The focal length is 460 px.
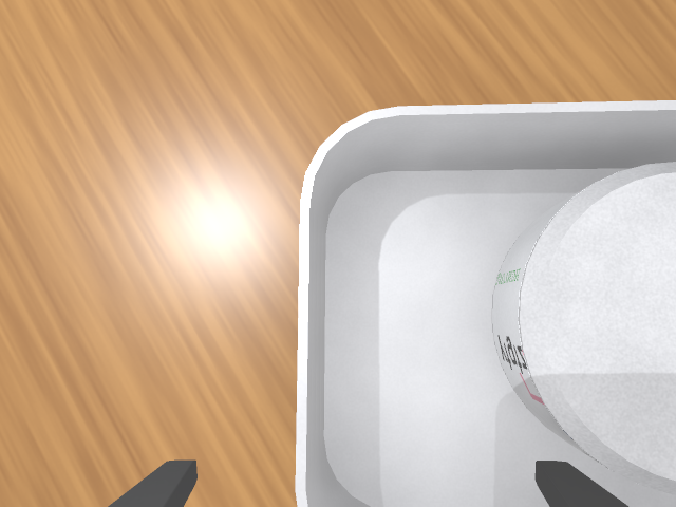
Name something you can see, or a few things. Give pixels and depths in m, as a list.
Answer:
- can (599, 322): 0.114 m
- tray (430, 294): 0.152 m

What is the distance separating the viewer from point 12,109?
17.4cm

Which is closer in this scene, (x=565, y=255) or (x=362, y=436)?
(x=565, y=255)

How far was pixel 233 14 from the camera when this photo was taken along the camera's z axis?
0.568ft

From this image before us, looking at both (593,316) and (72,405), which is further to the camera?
(72,405)

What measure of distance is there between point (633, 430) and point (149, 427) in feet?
0.471

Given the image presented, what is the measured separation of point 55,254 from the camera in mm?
165

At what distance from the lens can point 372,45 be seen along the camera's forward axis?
16.8 centimetres

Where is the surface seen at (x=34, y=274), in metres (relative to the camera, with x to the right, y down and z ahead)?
(-0.109, 0.007, 0.165)

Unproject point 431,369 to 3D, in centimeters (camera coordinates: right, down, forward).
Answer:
(3.0, 3.8, 14.9)

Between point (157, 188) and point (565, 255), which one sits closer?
point (565, 255)

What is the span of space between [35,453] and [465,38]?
0.688 feet

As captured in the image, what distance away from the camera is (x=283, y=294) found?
0.158 meters

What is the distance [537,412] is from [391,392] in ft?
0.143

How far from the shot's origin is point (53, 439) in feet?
0.514

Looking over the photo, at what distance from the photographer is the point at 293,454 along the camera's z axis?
0.151 meters

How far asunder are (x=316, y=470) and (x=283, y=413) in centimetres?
3.3

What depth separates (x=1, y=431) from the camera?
0.158 meters
